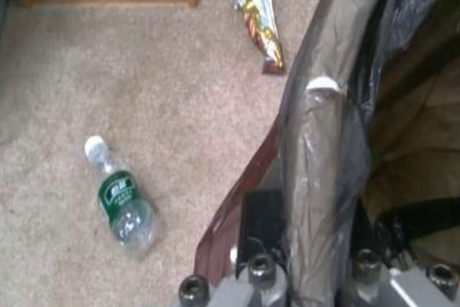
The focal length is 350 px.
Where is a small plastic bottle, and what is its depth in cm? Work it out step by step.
Location: (129, 214)
Edges: (90, 137), (147, 251)
Apparent span = √((147 − 90)² + (251 − 137)²) = 127 px
Real span ≈ 19.8 cm
Distance from the camera = focal length × real span ÷ apparent span = 350 × 19.8 ÷ 127 = 54.6 cm
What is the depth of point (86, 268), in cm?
55.4
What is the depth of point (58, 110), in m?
0.68
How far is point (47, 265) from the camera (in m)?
0.56
